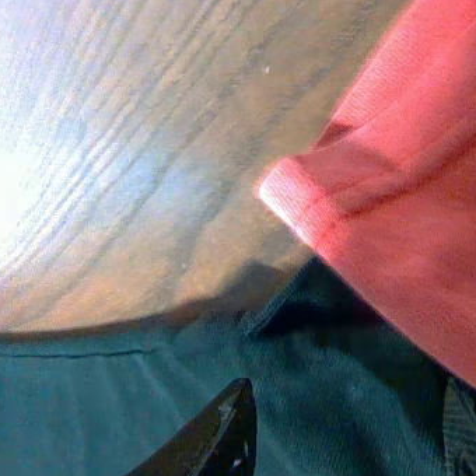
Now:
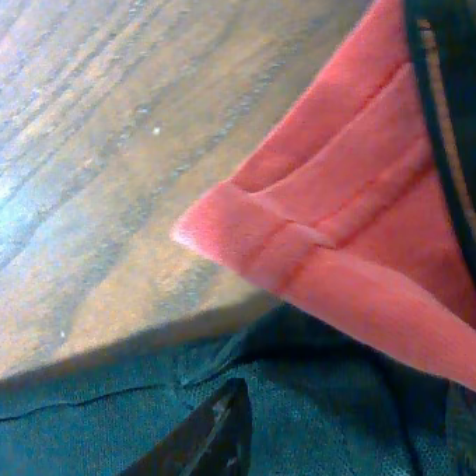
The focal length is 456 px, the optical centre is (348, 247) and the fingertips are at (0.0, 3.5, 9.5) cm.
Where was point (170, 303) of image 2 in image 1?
[272, 239]
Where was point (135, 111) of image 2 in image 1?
[249, 52]
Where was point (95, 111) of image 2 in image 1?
[217, 55]
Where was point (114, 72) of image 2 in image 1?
[233, 15]
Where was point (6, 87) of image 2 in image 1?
[150, 40]
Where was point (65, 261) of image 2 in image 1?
[188, 198]
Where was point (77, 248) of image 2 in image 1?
[198, 186]
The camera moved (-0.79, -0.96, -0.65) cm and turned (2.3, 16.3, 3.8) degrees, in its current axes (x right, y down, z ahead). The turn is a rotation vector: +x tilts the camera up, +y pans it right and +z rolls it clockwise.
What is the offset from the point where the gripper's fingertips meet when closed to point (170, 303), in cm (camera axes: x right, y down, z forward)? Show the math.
In image 1: (272, 239)
Lens distortion: small
Corrected for the turn = (272, 239) rotated by (-2.3, -16.3, -3.8) degrees = (128, 268)
Disparity in x = 128 - 170 = -42 px
Pixels from centre = 128 - 348 = -220 px
Depth = (focal length * move right - pixels from centre * move ahead) / disparity = (456 * (-0.79) - (-220) * (-0.65)) / (-42) = (-360.24 - 143) / (-42) = -503.24 / (-42) = 12.0 cm
Right of the camera = (x - centre x) * depth / focal length = (170 - 348) * 12.0 / 456 = -4.7 cm
Down from the camera = (y - centre y) * depth / focal length = (303 - 247) * 12.0 / 456 = 1.5 cm
From the fingertips = (right, down, depth) - fingertips = (-4.7, 1.5, 12.0) - (0.0, 3.5, 9.5) = (-4.7, -2.0, 2.5) cm
Would closing now pinch that exact spot? no
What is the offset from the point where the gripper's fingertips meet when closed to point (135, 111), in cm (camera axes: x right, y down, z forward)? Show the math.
In image 1: (249, 52)
Lens distortion: small
Corrected for the turn = (249, 52) rotated by (-2.3, -16.3, -3.8) degrees = (89, 65)
Disparity in x = 89 - 135 = -46 px
Pixels from centre = 89 - 348 = -259 px
Depth = (focal length * move right - pixels from centre * move ahead) / disparity = (456 * (-0.79) - (-259) * (-0.65)) / (-46) = (-360.24 - 168.35) / (-46) = -528.59 / (-46) = 11.5 cm
Right of the camera = (x - centre x) * depth / focal length = (135 - 348) * 11.5 / 456 = -5.4 cm
Down from the camera = (y - centre y) * depth / focal length = (111 - 247) * 11.5 / 456 = -3.4 cm
From the fingertips = (right, down, depth) - fingertips = (-5.4, -3.4, 11.5) - (0.0, 3.5, 9.5) = (-5.4, -6.9, 2.0) cm
Would closing now pinch that exact spot? no
